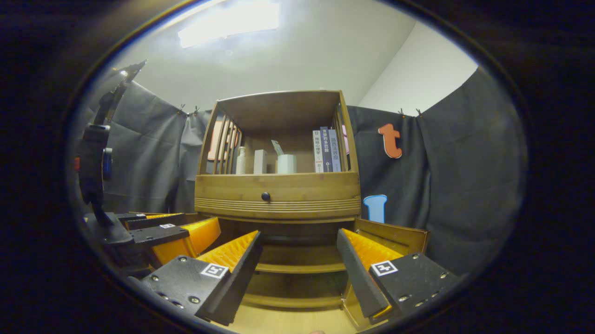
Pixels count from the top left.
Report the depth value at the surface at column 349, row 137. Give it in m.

0.527 m

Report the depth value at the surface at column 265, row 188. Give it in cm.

44.1 cm

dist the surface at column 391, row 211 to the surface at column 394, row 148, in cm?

49.9 cm

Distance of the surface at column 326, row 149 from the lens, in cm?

69.7 cm

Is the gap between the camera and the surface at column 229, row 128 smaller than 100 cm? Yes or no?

Yes

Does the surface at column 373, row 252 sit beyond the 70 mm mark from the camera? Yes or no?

Yes

